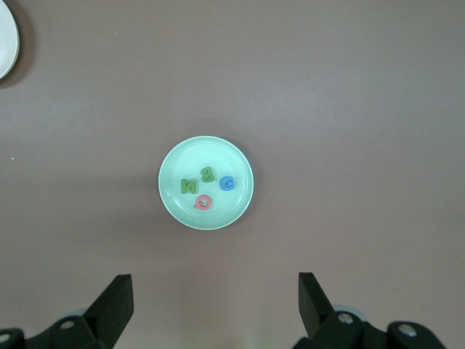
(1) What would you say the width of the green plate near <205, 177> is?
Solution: The real-world width of the green plate near <205, 177> is close to 197 millimetres.
